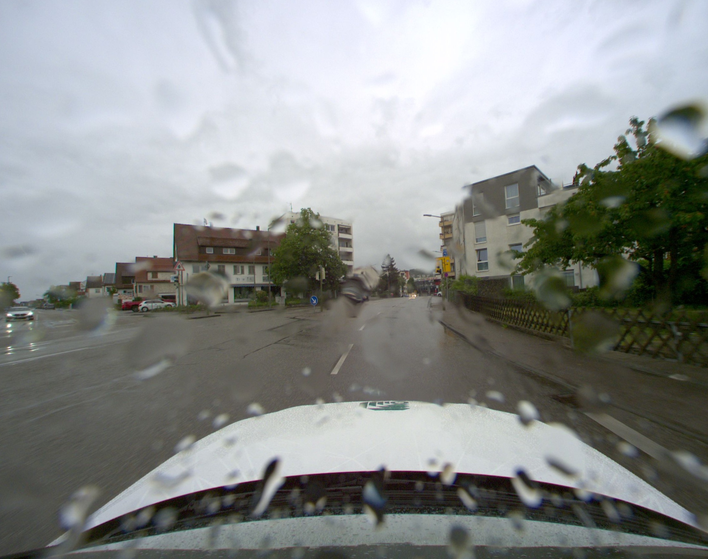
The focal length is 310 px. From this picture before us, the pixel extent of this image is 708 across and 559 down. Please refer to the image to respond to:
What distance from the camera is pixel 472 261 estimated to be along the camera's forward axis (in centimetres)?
3090

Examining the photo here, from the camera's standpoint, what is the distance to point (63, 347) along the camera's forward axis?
1080cm

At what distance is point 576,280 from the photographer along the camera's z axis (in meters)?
23.9

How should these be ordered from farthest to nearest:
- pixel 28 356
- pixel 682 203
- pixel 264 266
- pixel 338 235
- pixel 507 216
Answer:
pixel 338 235 → pixel 264 266 → pixel 507 216 → pixel 28 356 → pixel 682 203

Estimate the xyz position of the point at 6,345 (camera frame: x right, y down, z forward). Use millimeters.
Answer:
(-13502, 2574, 13120)

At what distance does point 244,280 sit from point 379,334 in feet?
140

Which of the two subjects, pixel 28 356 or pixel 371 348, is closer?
pixel 371 348

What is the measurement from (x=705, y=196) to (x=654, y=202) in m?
1.26

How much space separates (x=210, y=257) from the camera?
1839 inches

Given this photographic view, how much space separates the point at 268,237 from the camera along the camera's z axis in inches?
2176

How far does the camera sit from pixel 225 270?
156ft

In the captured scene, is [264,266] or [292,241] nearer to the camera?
[292,241]

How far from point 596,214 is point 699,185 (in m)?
2.31

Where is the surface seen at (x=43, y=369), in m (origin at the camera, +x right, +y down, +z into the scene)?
(-6.62, 1.92, 7.14)

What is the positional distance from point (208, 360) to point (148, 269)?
219ft

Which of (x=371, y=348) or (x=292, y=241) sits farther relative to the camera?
(x=292, y=241)

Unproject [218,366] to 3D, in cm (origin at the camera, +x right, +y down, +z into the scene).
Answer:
(-278, 179, 655)

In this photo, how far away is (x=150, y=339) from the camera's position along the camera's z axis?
450 inches

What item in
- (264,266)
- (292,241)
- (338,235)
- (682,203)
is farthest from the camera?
(338,235)

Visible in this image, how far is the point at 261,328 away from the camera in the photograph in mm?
13866

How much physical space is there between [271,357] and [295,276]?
3689 cm

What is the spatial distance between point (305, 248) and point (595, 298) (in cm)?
3575

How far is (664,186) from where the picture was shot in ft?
23.7
